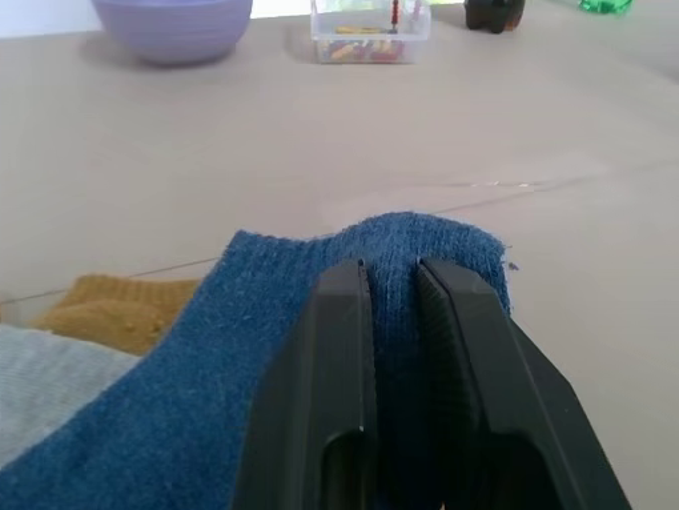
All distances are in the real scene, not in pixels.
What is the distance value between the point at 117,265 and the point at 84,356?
7.2cm

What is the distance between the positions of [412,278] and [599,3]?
0.659 meters

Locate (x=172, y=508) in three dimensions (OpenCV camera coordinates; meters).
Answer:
(-0.032, 0.048, 0.101)

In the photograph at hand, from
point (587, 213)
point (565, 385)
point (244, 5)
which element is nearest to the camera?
point (565, 385)

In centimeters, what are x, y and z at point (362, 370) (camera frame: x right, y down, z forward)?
(0.3, 1.4, 6.4)

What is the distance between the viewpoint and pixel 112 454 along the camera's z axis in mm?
114

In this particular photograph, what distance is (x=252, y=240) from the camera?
143mm

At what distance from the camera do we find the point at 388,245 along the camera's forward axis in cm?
10.3

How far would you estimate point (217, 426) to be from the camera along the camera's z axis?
0.353 feet

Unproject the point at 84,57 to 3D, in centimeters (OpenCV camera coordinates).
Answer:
(-22.1, -17.1, 44.8)

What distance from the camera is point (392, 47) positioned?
1.440ft

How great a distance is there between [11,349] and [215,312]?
0.076 m

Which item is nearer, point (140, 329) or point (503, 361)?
point (503, 361)

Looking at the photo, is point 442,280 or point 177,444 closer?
point 442,280

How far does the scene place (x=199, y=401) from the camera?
11.4cm

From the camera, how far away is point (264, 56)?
1.496 feet

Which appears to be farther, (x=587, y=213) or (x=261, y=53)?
(x=261, y=53)

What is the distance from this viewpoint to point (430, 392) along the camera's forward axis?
80 mm

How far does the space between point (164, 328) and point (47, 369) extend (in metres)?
0.040

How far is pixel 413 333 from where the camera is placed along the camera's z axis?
0.293 ft

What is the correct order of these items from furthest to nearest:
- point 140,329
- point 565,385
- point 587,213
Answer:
point 587,213 → point 140,329 → point 565,385

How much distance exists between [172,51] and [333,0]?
0.583 feet
